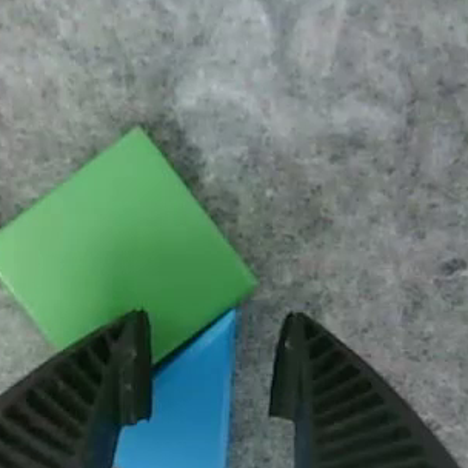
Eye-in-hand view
The green square is approximately 1.4 inches in width.
From where the picture was taken, the blue triangle is about 4.9 inches away.
distance from the green square at [119, 240] to the blue triangle at [174, 453] is roughly 1.6 inches
